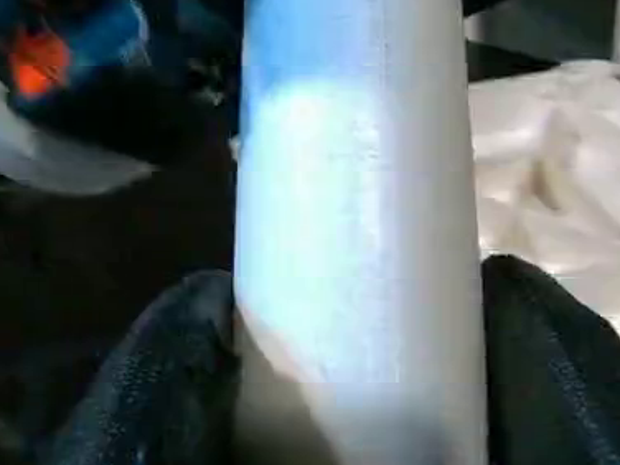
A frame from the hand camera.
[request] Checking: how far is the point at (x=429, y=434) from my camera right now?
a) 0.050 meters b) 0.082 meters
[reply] b)
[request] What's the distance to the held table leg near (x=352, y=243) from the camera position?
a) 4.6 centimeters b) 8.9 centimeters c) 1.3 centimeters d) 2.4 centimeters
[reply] b)
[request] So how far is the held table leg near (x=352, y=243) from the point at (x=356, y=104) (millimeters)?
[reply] 21 millimeters
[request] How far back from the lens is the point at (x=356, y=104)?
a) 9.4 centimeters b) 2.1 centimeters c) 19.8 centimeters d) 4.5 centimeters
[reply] a)
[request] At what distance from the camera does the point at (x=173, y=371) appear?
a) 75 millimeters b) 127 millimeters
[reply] a)
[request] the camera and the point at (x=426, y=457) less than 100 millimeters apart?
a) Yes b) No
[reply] a)
